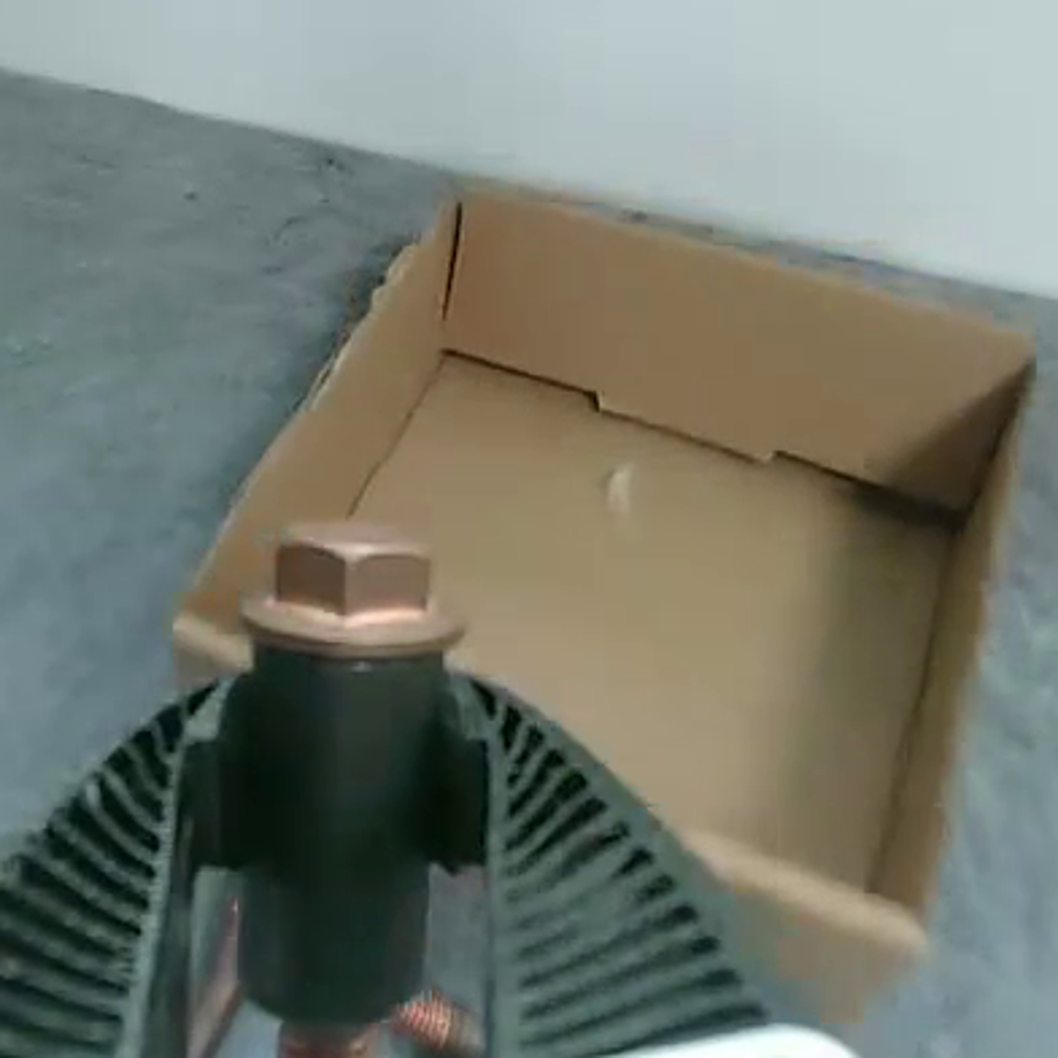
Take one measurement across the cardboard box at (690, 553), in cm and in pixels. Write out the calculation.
True span ≈ 16.5 cm
Edges: (333, 364), (963, 698)
Span in pixels = √((963 - 333)² + (698 - 364)²) = 713 px
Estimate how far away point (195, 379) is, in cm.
36.7
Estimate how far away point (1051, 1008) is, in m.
0.248
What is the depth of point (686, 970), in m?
0.085
